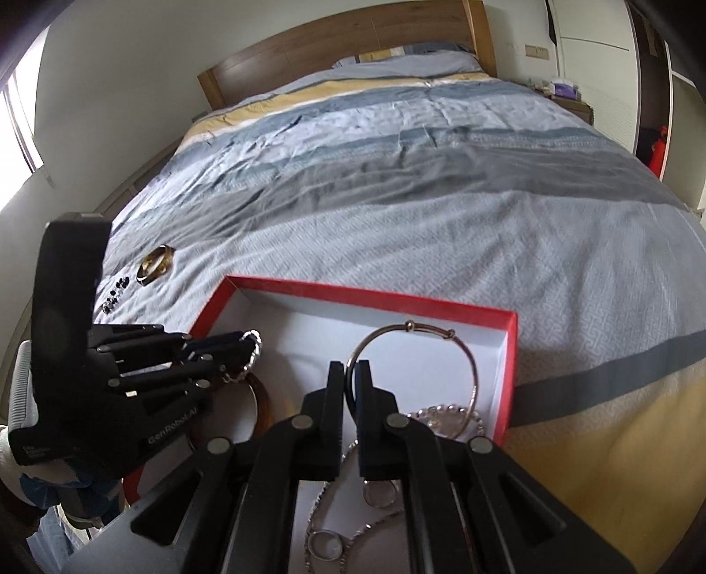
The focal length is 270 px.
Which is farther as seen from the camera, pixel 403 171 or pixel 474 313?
pixel 403 171

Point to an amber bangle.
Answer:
(265, 406)

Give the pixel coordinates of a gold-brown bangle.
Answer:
[155, 265]

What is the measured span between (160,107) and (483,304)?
8.089 ft

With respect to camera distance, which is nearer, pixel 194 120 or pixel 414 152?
pixel 414 152

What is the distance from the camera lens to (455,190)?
244mm

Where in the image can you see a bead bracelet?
[446,415]

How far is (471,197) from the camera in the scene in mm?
226

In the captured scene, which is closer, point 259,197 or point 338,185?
point 338,185

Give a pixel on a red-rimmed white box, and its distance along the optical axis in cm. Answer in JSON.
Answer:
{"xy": [366, 294], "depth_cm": 15.0}

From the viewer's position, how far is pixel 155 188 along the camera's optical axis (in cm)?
81.3

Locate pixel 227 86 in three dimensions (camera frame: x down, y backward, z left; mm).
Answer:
(-1428, -1279, 829)

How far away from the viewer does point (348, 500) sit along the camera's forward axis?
0.378 feet

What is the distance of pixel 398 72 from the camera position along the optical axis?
0.930m

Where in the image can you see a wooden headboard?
(344, 49)

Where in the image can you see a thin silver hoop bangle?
[475,375]

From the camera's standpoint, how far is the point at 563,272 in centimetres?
15.2

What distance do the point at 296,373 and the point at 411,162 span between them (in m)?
0.292

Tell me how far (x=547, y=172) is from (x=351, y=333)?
0.301m

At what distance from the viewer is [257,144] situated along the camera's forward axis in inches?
25.31

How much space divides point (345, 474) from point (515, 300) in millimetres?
148

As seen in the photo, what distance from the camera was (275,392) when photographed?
16.6cm

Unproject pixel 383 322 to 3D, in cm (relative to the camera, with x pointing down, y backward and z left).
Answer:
(1.5, -16.5, -2.1)
